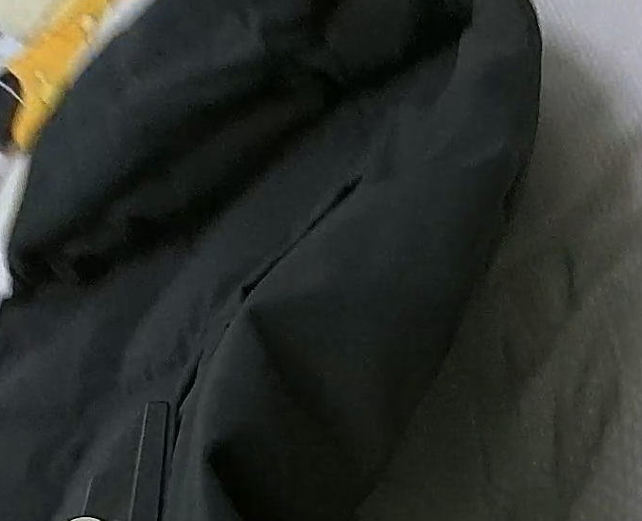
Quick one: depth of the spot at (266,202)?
~33.0cm
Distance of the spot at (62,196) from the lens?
~40.2cm
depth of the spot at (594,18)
~27.8cm
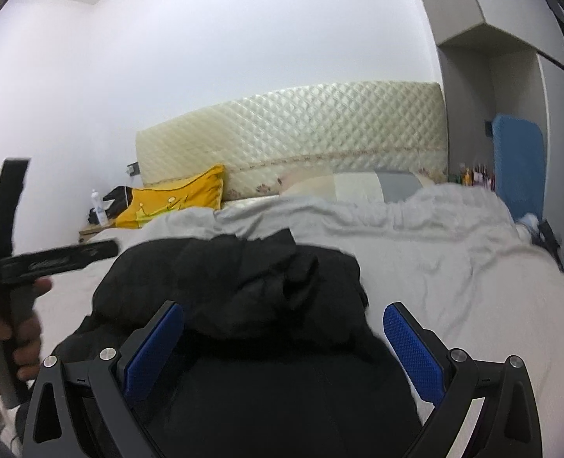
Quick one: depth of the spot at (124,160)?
~137.1cm
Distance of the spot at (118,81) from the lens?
~112.3cm
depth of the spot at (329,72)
~99.2cm
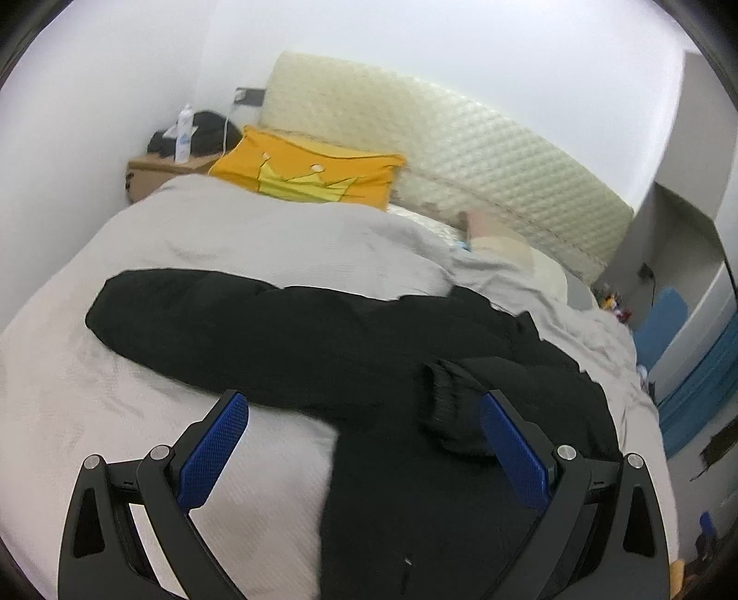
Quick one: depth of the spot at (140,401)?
~26.1cm
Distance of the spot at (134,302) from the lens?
~30.6cm
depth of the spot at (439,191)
~101.0cm
